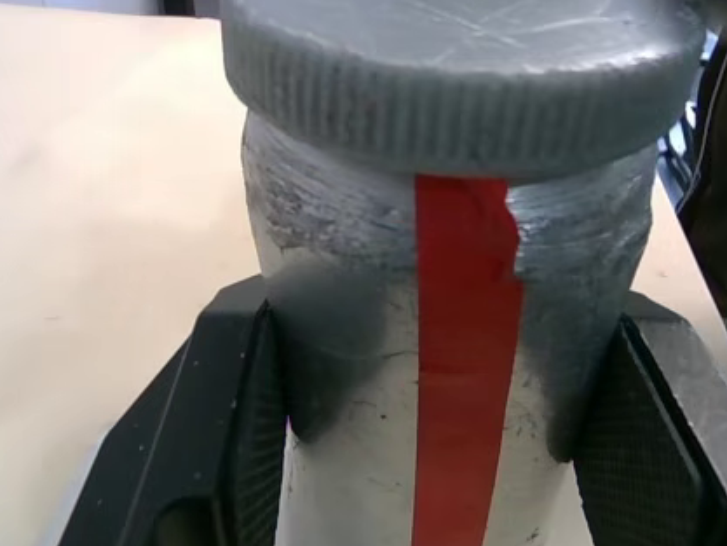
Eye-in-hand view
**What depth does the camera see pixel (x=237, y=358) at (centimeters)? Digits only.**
7.2

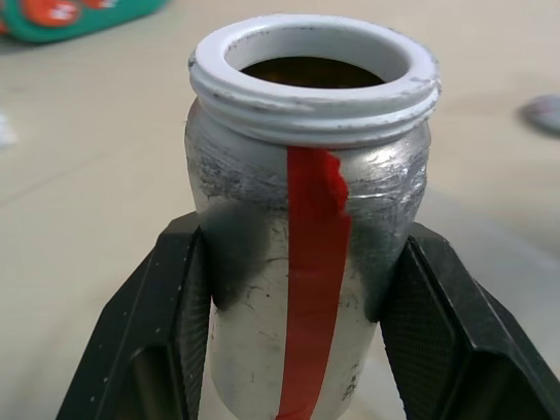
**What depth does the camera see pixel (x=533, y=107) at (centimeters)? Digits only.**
35.1

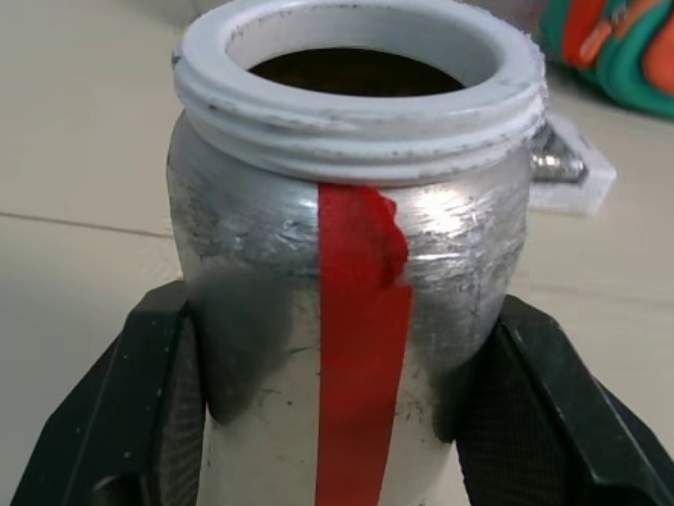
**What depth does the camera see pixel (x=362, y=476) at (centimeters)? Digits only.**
8.1

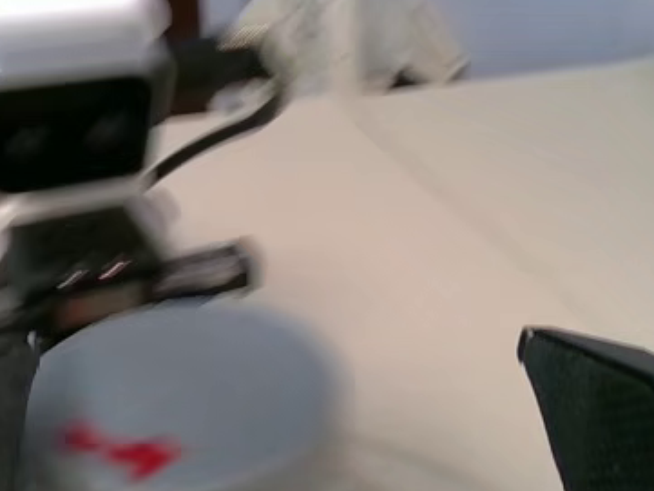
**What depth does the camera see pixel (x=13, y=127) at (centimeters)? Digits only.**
15.7

